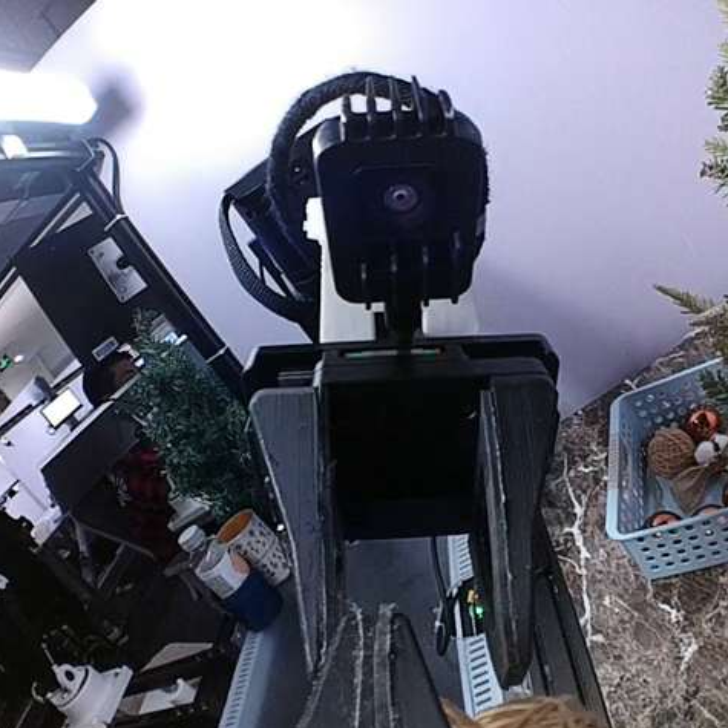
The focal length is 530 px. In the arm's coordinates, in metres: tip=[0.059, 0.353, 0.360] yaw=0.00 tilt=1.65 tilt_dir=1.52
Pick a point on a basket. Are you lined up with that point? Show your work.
Basket: at (698, 543)
Spot straight below the gripper: below the image
Gap right in the image ≈ 0.124 m
Gap up in the image ≈ 0.229 m
Image right, in the arm's axes = (cos(yaw), sin(yaw)) = (cos(0.00), sin(0.00)) = (1.000, 0.000)
Image up, in the arm's axes = (-sin(yaw), cos(yaw)) = (0.000, 1.000)
Move = gap right × image right + gap up × image up = 0.124 × (1.000, 0.000) + 0.229 × (0.000, 1.000) = (0.124, 0.229) m
Goal = tip + move = (0.059, 0.353) + (0.124, 0.229) = (0.183, 0.582) m
Distance to move = √(0.124² + 0.229²) = 0.260 m
Lined up (within 0.02 m)? 0.260 ≥ 0.02, so no
